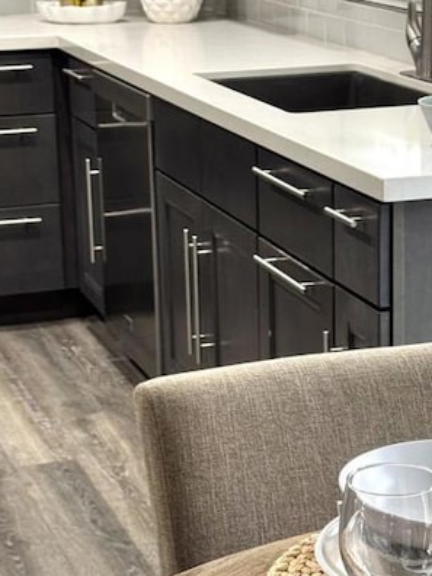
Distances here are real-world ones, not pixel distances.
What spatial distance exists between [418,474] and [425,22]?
7.56 feet

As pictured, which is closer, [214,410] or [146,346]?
[214,410]

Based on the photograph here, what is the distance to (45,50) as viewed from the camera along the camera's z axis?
4.62 m

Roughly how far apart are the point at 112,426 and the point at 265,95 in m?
0.96

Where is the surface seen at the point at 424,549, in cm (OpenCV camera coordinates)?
(16, 20, 114)

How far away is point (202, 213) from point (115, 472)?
0.68 meters

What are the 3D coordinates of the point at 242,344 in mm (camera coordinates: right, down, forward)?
(59, 127, 3340)

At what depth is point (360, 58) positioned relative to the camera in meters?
3.87

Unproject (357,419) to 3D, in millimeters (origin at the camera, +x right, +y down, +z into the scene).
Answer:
(163, 152, 1696)

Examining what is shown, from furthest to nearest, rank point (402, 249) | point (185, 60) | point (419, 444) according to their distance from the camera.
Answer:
1. point (185, 60)
2. point (402, 249)
3. point (419, 444)

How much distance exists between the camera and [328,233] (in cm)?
274

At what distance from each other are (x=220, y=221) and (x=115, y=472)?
70 centimetres

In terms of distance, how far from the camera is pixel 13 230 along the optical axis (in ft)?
15.5

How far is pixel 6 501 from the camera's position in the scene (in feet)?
11.4

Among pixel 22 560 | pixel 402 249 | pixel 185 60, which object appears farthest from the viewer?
pixel 185 60

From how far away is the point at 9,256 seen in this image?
475 centimetres

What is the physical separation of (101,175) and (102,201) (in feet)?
0.26

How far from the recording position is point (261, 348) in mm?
3209

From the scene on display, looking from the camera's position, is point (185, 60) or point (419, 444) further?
point (185, 60)

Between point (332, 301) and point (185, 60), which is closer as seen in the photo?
point (332, 301)

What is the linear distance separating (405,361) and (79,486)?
194cm

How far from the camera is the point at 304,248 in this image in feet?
9.41

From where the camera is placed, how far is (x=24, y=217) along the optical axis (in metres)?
4.73
